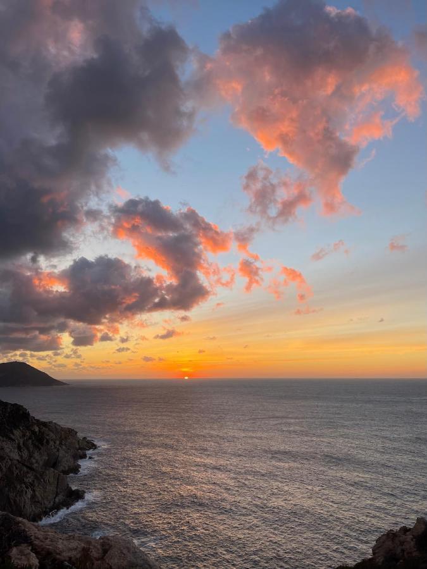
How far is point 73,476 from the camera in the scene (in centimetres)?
6519

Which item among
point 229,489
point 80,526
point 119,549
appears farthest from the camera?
point 229,489

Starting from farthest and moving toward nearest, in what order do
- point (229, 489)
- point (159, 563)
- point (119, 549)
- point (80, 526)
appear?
point (229, 489)
point (80, 526)
point (159, 563)
point (119, 549)

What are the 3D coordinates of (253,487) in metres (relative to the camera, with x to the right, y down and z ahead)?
(6.98, 35.08, 58.16)

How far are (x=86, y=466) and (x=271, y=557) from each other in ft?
155

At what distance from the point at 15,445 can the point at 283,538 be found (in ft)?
141

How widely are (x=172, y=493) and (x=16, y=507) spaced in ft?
75.9

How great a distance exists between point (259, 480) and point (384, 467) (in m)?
27.2

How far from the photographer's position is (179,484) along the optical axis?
60.5 m

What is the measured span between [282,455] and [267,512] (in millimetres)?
31751

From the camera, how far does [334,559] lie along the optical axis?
123 feet

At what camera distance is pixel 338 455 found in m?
78.5

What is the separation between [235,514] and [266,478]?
16630 millimetres

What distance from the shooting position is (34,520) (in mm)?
45719

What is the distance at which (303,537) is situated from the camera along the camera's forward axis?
42.2 metres

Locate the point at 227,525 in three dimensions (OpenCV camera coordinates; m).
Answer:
(1.86, 32.24, 45.03)

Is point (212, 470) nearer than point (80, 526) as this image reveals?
No

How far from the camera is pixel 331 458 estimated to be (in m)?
75.7

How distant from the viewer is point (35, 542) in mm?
23094

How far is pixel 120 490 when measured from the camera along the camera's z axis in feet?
188

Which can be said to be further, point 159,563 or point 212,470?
point 212,470

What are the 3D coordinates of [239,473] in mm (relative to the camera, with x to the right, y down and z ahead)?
(5049, 36758, 65625)

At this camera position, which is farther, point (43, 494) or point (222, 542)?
point (43, 494)
